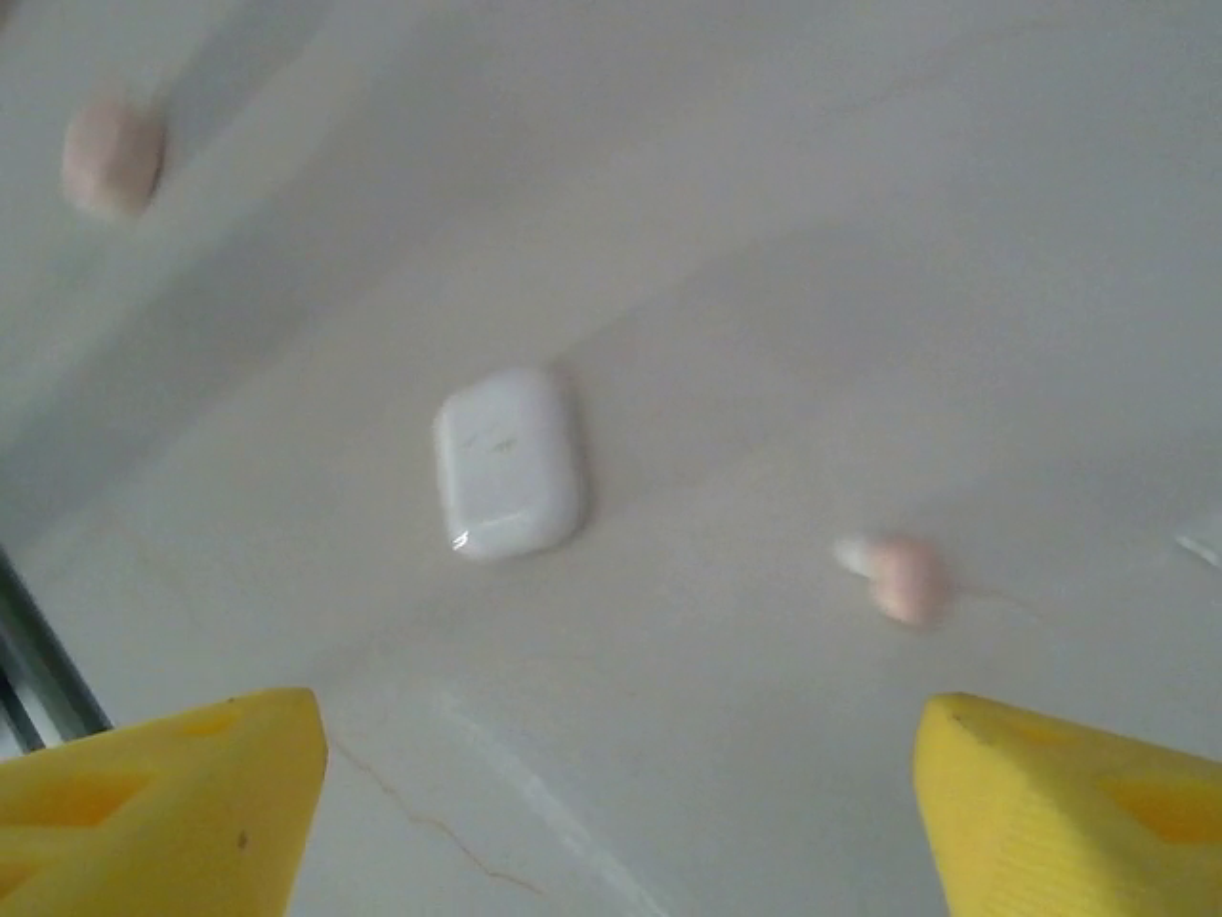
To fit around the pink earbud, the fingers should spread 2.6 centimetres.
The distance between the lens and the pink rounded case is 35.2 centimetres.
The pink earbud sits 19.2 centimetres from the camera.
